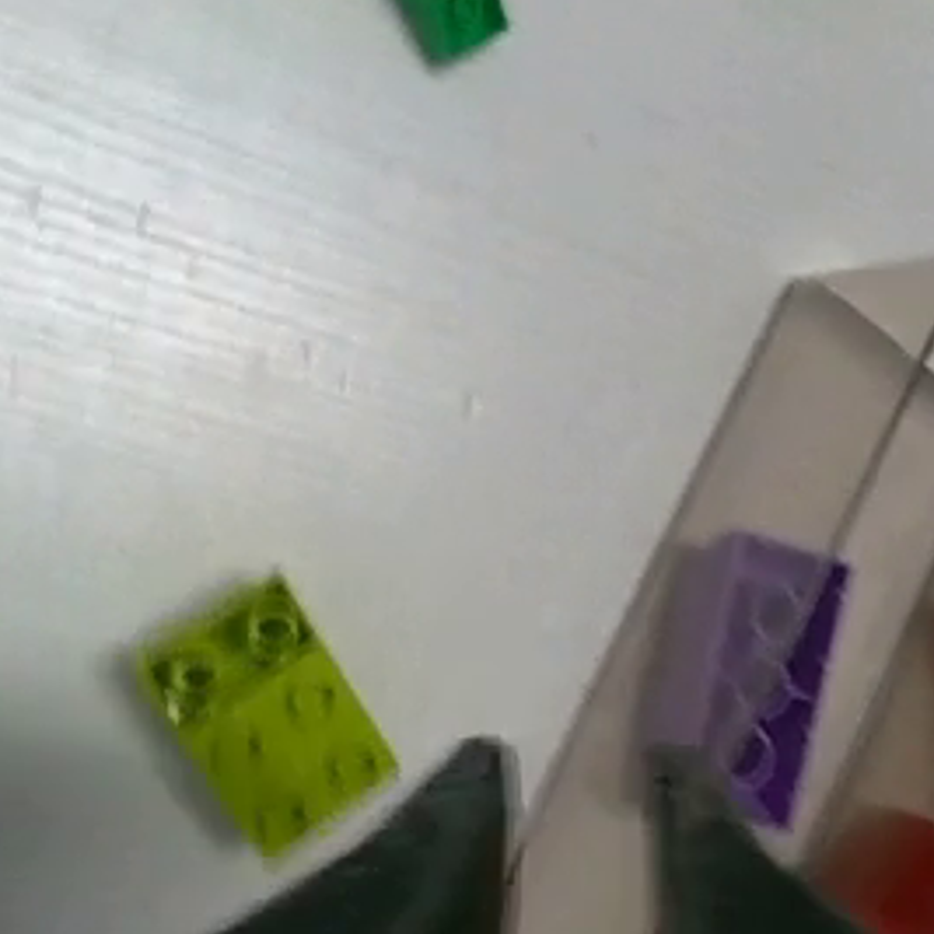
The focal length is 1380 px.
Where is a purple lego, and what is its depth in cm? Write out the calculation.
Pixel: (729, 701)
Endpoints: (657, 656), (821, 692)
Size in the image = √((821 − 657)² + (692 − 656)²) = 168 px
Actual size ≈ 3.8 cm
Depth = focal length × actual size / size in the image = 1380 × 3.8 / 168 = 31.2 cm
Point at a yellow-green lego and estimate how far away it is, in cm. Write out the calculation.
Pixel: (260, 708)
Endpoints: (201, 617), (335, 818)
Size in the image = √((335 − 201)² + (818 − 617)²) = 242 px
Actual size ≈ 4.6 cm
Depth = focal length × actual size / size in the image = 1380 × 4.6 / 242 = 26.2 cm
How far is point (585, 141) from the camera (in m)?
0.29
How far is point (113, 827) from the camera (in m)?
0.26
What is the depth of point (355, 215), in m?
0.27
